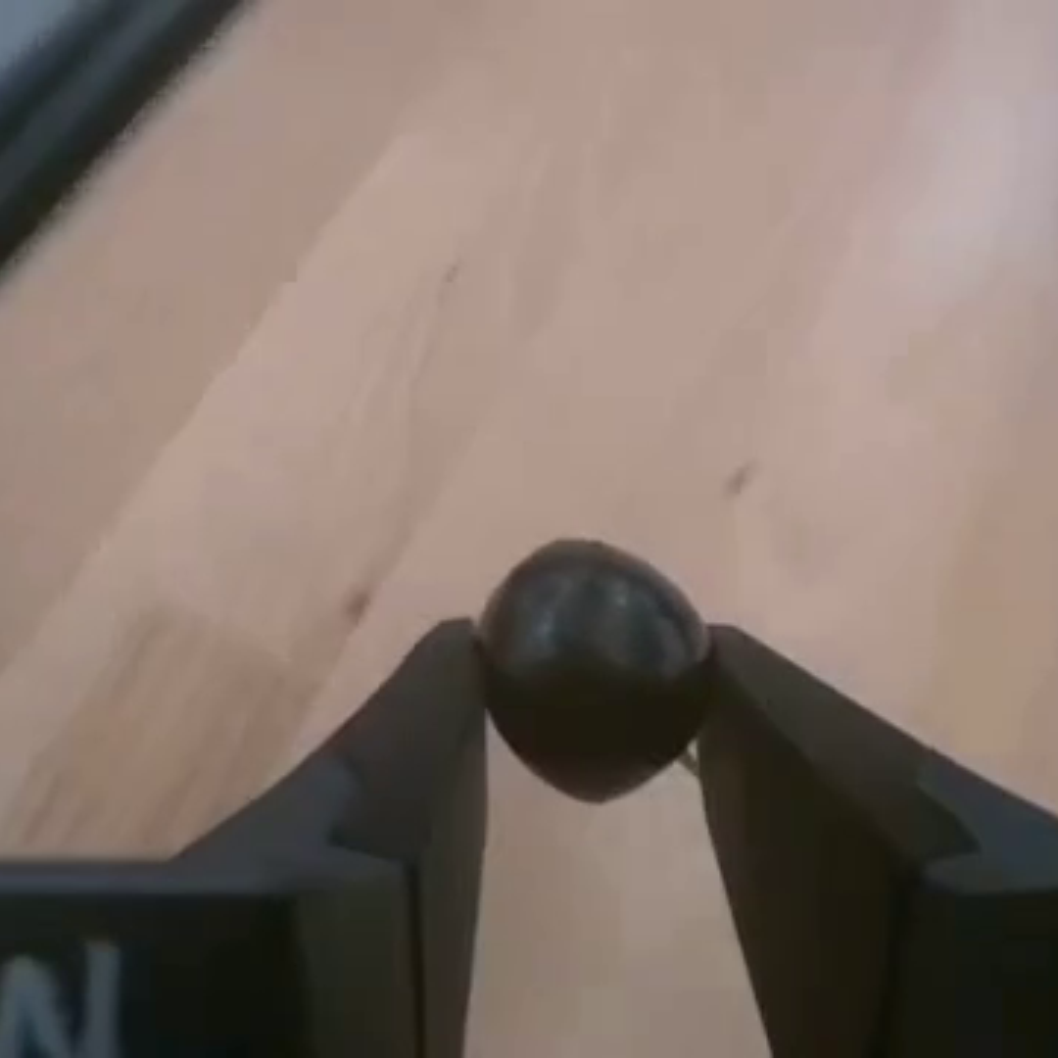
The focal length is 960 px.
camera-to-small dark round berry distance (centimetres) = 9
